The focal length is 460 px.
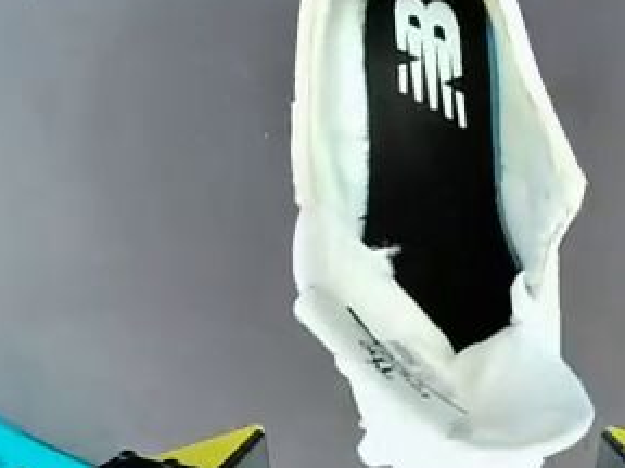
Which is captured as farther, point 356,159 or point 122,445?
point 122,445

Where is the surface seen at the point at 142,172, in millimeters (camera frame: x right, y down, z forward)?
(-109, -39, 274)

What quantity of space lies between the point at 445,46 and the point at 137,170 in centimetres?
19.6

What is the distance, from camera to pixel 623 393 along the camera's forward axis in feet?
0.674

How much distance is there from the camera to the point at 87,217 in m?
0.293

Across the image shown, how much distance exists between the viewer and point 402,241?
0.200 metres

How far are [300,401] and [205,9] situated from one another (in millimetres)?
240

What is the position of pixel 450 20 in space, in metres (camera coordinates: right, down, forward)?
(0.051, -0.089, 0.168)

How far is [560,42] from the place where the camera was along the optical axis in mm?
193

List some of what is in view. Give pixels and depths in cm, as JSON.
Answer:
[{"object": "black insole", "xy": [437, 165], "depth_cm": 18.5}]

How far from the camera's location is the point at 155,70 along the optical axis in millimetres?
262

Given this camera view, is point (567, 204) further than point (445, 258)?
No

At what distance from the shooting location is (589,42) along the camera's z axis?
0.188 meters

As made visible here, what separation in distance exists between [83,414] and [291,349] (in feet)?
0.702

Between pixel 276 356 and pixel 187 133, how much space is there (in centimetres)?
14.0

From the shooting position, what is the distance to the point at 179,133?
262 millimetres

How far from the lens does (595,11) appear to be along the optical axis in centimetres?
18.4

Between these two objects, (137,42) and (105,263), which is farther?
(105,263)
